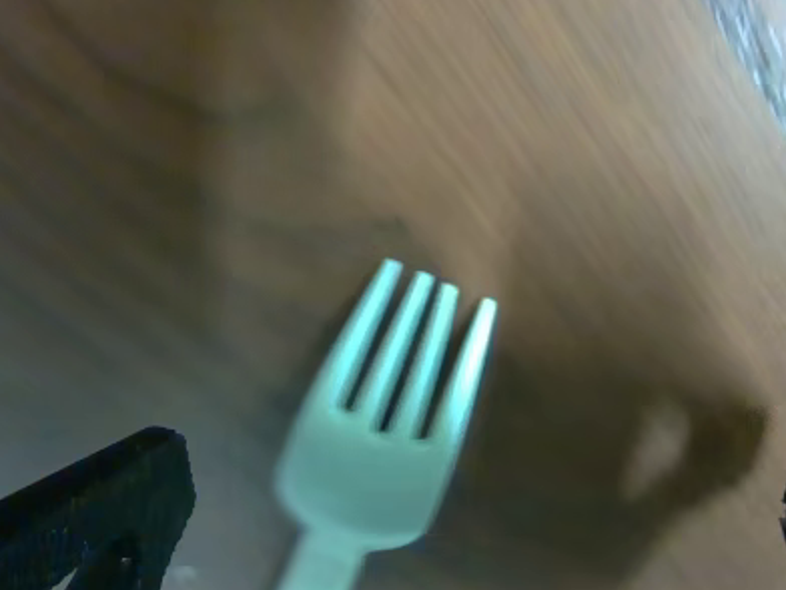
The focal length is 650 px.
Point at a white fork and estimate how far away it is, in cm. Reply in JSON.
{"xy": [361, 474], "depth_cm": 10.1}
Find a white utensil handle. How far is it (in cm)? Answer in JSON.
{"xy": [321, 570], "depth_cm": 12.6}
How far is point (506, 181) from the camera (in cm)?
8.8
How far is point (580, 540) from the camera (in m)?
0.115
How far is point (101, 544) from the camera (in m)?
0.075
